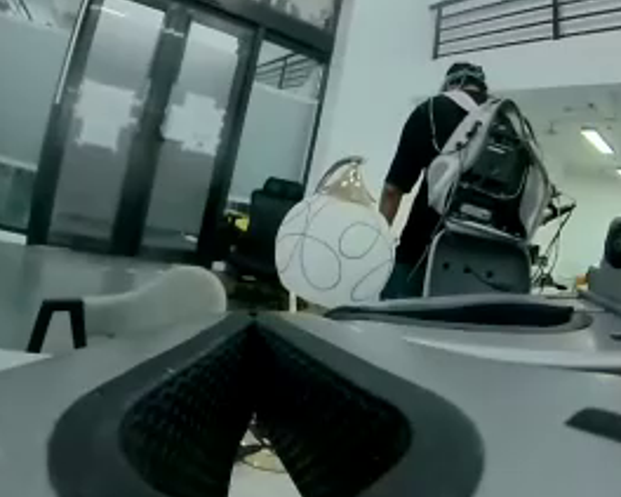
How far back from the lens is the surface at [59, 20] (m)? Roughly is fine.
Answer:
2.03 metres.
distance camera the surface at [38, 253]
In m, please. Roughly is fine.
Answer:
2.39 metres.
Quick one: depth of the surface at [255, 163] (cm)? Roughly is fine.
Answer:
338 centimetres.
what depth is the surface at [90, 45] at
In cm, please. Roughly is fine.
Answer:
225 centimetres.
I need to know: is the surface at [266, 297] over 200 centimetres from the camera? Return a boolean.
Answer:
True
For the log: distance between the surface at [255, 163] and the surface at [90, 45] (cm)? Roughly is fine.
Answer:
189 centimetres.
